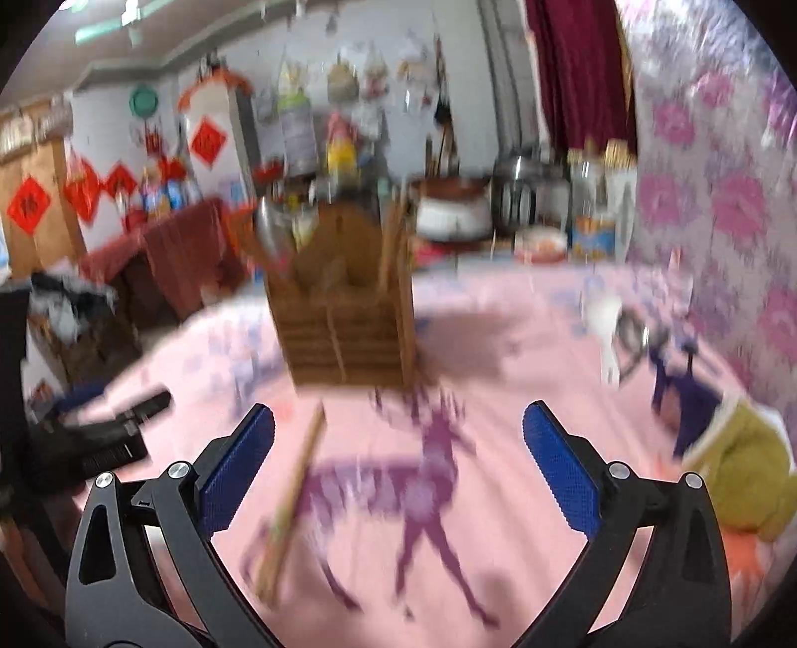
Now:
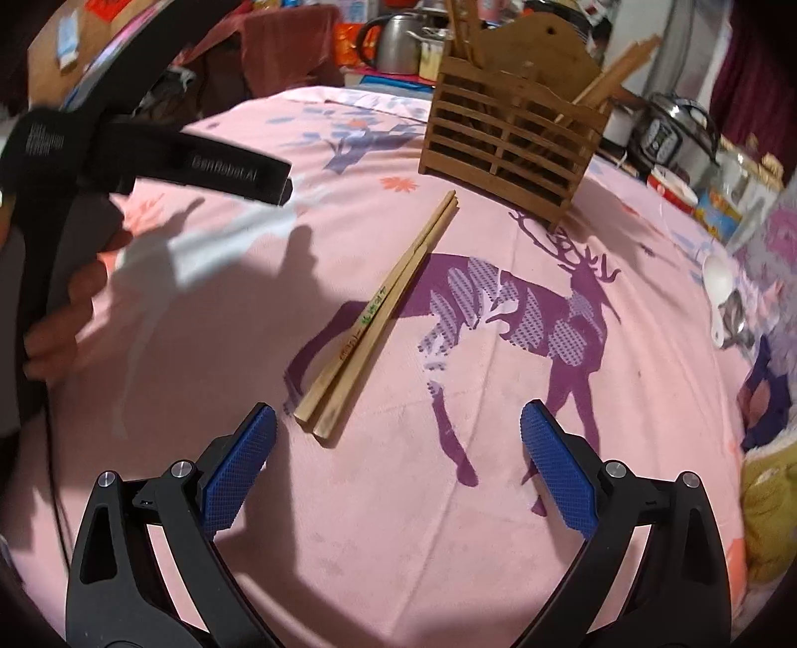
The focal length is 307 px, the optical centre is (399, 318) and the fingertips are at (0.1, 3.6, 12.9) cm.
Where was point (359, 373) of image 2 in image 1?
[278, 566]
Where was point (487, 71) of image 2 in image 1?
[305, 293]
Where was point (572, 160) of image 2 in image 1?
[396, 333]
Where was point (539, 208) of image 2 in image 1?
[389, 379]
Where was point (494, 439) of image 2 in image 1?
[367, 581]
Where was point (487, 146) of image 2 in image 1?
[330, 351]
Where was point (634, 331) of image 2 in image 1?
[491, 453]
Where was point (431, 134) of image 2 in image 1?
[290, 357]
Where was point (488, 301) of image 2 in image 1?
[352, 497]
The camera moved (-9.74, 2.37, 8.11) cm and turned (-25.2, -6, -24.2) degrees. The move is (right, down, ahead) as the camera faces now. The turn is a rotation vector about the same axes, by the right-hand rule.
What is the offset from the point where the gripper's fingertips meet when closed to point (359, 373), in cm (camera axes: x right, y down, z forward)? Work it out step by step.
In image 1: (278, 566)
Lens distortion: too large to triangulate
Depth by eye ≈ 13.0 cm
Right of the camera = (x − centre x) × depth / focal length = (359 − 399) × 13.0 / 307 = -1.7 cm
Down from the camera = (y − centre y) × depth / focal length = (373 − 318) × 13.0 / 307 = 2.3 cm
Offset = (right, down, depth) − fingertips = (-1.7, 2.3, 13.0) − (0.1, 3.6, 12.9) = (-1.8, -1.3, 0.1) cm
Would the fingertips close on that exact spot? maybe
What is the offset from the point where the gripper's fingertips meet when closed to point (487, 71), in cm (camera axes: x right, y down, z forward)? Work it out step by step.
In image 1: (305, 293)
Lens distortion: too large to triangulate
Depth by eye ≈ 17.9 cm
Right of the camera ≈ 7.1 cm
Down from the camera ≈ -19.7 cm
Offset = (right, down, depth) − fingertips = (7.1, -19.7, 17.9) − (0.1, 3.6, 12.9) = (7.0, -23.3, 5.0) cm
Would the fingertips close on that exact spot? no
